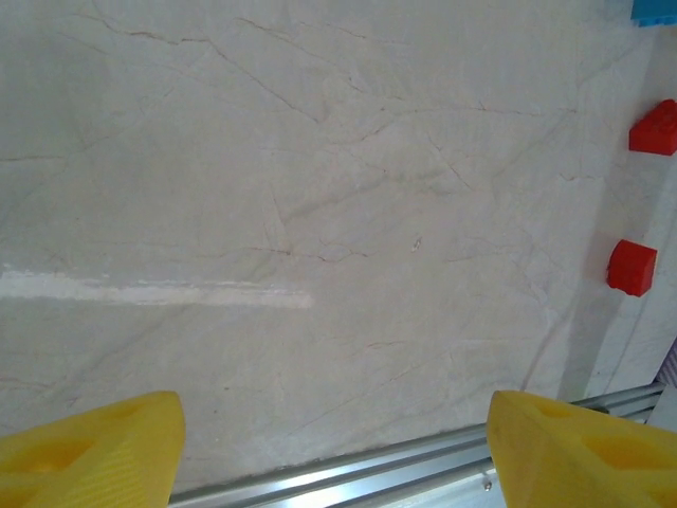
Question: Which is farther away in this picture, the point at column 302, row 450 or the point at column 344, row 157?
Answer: the point at column 302, row 450

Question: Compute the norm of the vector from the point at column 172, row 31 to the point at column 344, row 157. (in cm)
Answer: 9 cm

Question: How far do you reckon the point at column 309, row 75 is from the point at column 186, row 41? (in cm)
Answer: 5 cm

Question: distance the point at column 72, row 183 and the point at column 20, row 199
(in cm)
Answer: 2 cm

